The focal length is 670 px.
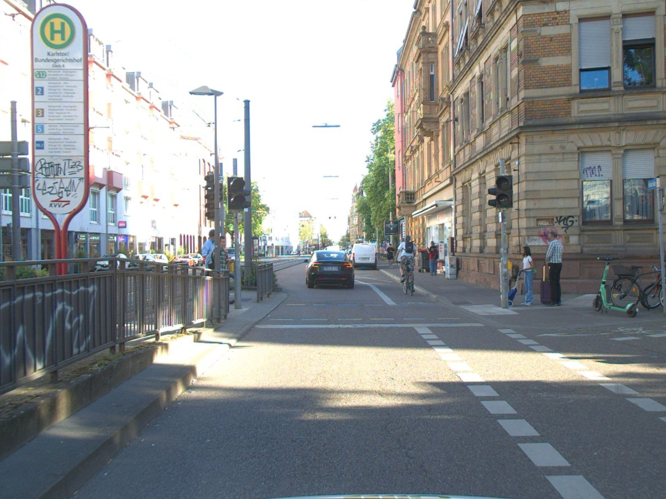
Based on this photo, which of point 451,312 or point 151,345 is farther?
point 451,312

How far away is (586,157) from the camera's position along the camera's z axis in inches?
767

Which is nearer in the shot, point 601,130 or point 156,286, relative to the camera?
point 156,286

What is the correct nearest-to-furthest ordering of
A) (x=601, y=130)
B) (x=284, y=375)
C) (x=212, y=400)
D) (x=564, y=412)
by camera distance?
(x=564, y=412)
(x=212, y=400)
(x=284, y=375)
(x=601, y=130)

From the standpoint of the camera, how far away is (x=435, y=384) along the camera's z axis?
725cm

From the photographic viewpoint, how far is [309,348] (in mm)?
9757

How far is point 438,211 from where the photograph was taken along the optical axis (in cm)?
3679

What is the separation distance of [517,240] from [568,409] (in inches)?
606

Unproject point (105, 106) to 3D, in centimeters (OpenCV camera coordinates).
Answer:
(-1833, -1098, 5494)

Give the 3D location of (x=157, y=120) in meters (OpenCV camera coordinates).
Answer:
(-18.42, -12.89, 71.28)

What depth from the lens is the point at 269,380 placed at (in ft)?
25.0

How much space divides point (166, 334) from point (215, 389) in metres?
2.52

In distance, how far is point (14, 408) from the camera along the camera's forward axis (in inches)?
185

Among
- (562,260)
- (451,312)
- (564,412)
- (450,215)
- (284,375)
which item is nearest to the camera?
(564,412)

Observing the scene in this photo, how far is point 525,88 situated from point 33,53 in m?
15.9

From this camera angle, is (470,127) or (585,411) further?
(470,127)

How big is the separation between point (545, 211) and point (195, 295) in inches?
483

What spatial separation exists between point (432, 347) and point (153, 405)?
4716 mm

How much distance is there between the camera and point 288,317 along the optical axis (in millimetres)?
14183

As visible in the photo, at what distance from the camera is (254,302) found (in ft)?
59.2

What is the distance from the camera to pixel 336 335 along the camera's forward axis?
36.6 ft

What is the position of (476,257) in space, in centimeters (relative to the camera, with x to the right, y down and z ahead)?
(574, 30, 2660)

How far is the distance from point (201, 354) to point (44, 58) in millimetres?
3687
